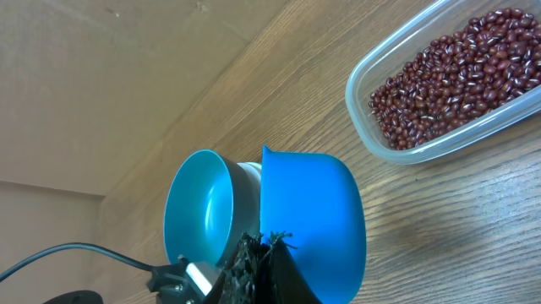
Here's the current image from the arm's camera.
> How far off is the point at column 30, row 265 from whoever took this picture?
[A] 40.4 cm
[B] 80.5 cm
B
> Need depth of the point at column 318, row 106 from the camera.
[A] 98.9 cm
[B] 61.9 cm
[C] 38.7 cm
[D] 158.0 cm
C
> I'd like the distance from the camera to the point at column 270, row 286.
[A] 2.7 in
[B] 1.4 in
A
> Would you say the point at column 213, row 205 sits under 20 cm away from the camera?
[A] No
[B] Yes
A
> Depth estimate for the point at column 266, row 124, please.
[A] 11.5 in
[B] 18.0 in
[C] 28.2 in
B
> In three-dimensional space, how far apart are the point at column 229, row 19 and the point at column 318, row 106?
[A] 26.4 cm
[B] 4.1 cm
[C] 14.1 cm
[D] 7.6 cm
A
